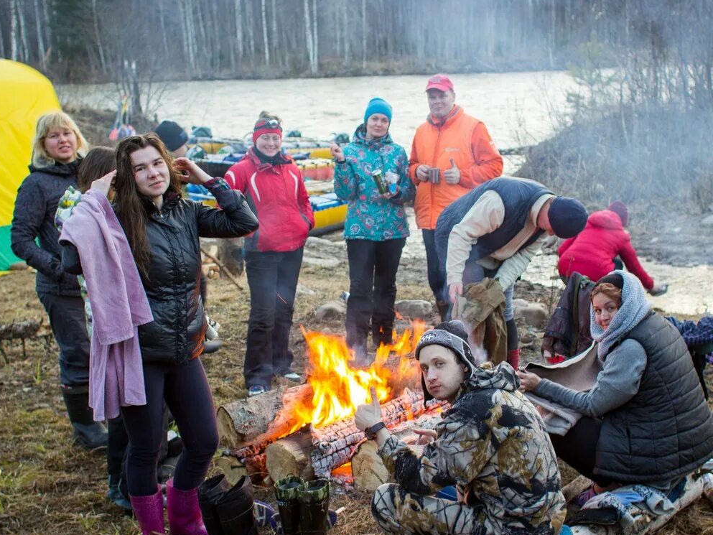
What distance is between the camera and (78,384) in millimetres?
4558

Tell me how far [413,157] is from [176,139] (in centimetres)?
191

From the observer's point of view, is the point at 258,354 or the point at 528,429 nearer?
the point at 528,429

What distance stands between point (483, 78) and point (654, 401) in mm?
23659

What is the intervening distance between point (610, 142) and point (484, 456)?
447 inches

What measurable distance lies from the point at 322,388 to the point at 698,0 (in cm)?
994

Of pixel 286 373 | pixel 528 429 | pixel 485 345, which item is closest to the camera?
pixel 528 429

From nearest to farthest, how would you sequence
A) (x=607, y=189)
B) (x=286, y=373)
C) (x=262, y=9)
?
(x=286, y=373), (x=607, y=189), (x=262, y=9)

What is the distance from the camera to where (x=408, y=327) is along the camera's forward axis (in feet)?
20.5

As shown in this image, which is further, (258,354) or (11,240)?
(258,354)

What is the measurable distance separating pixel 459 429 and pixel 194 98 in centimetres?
2815

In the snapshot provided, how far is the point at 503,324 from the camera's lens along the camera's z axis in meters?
4.81

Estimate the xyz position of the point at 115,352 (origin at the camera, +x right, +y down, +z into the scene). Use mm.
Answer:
(-972, 343, 3088)

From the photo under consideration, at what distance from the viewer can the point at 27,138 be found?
9.38 metres

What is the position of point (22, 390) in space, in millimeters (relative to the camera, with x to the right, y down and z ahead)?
(-2497, 919, 5730)

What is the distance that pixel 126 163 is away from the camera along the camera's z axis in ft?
10.4

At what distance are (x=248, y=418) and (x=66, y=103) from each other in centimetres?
1996

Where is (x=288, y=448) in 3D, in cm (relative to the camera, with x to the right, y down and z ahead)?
(-36, 95, 397)

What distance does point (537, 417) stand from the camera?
278 cm

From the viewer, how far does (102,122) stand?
67.5 feet

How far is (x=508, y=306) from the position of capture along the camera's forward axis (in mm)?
5031

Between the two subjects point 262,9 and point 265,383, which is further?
point 262,9

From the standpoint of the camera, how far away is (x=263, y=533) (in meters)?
3.60
